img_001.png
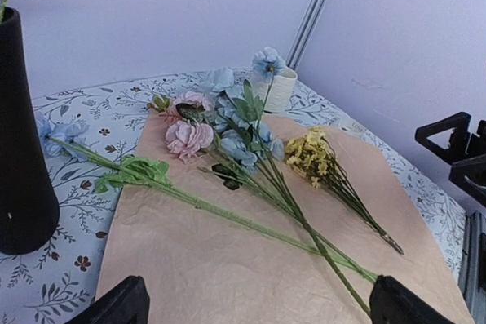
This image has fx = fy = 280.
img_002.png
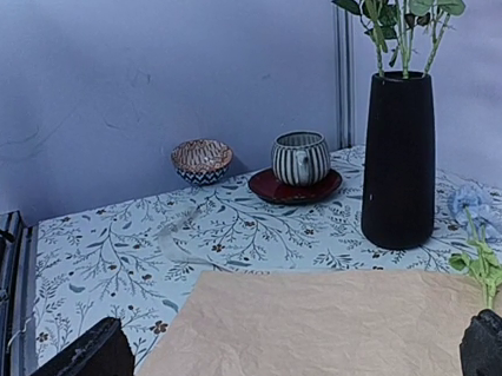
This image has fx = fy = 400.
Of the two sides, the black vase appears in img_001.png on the left.
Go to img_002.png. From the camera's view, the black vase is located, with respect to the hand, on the right.
